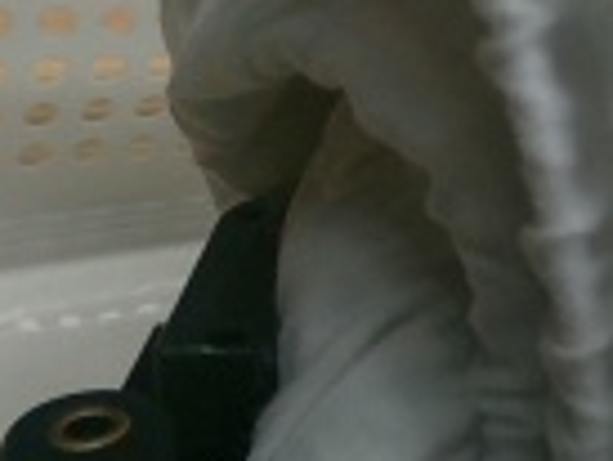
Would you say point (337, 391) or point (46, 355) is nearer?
point (337, 391)

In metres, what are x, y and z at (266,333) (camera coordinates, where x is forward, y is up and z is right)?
(0.079, -0.008, -0.003)

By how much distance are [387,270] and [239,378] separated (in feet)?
0.047

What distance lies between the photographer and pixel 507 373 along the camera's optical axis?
0.068 m

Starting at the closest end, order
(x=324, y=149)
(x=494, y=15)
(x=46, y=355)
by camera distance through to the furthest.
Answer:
1. (x=494, y=15)
2. (x=324, y=149)
3. (x=46, y=355)

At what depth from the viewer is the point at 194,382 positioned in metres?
0.078

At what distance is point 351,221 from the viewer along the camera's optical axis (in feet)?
0.261

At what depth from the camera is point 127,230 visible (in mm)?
291

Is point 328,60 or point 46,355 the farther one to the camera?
point 46,355

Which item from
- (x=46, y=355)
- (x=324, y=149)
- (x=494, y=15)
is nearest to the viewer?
(x=494, y=15)

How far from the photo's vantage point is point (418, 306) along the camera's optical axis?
7.3 cm

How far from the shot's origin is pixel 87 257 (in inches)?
11.07

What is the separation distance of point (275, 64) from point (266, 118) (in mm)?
11

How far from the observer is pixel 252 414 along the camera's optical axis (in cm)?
7.7

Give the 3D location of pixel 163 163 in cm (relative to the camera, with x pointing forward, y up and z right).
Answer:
(29.0, 2.0, -4.1)

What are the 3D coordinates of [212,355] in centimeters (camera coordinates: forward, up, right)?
(7.7, -1.0, -0.7)

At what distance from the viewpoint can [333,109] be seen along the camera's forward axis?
0.090 m

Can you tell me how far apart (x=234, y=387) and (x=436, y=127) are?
2.6cm

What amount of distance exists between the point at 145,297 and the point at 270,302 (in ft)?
0.658

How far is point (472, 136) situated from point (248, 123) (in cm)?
3.1

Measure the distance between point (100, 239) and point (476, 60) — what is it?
0.231 metres

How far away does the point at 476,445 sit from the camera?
7.1 centimetres

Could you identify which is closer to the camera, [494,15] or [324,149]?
[494,15]
